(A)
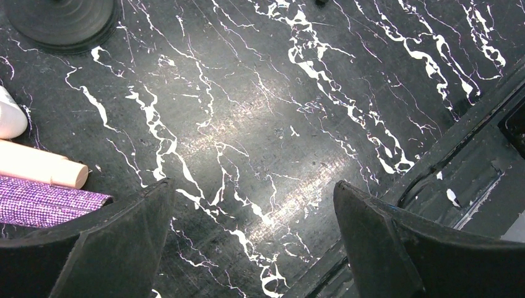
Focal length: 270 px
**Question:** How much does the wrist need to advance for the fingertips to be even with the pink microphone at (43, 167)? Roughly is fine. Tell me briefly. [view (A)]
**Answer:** Approximately 64 millimetres.

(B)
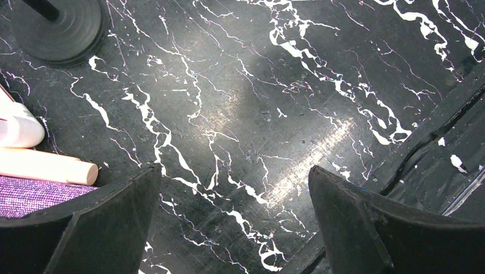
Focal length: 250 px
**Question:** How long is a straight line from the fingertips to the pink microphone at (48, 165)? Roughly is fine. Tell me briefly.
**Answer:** Distance is 232 millimetres.

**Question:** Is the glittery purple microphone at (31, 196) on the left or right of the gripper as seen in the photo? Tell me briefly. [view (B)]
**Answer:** My answer: left.

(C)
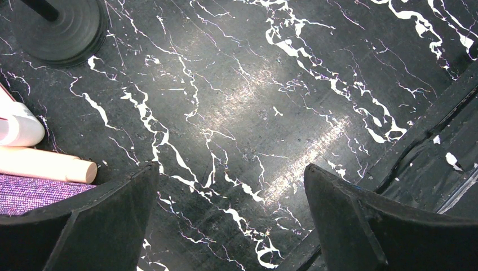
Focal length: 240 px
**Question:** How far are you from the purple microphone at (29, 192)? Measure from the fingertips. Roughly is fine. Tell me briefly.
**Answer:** 229 millimetres away.

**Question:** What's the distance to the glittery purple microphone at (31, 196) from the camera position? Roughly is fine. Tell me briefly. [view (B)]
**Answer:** Estimated at 242 millimetres.

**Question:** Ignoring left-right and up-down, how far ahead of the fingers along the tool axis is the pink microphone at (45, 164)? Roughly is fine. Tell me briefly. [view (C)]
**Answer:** The pink microphone at (45, 164) is 65 millimetres ahead.

